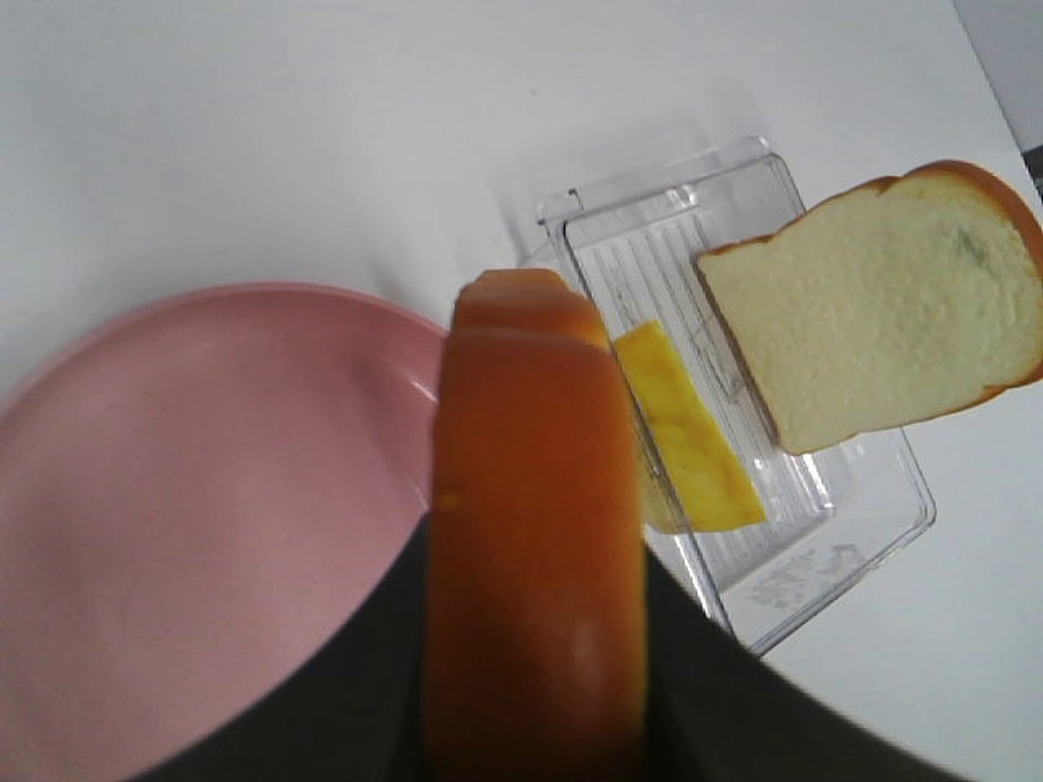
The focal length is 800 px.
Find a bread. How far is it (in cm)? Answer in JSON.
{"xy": [888, 310], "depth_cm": 33.5}
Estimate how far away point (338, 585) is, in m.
0.287
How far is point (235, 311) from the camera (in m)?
0.279
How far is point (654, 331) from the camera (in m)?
0.286
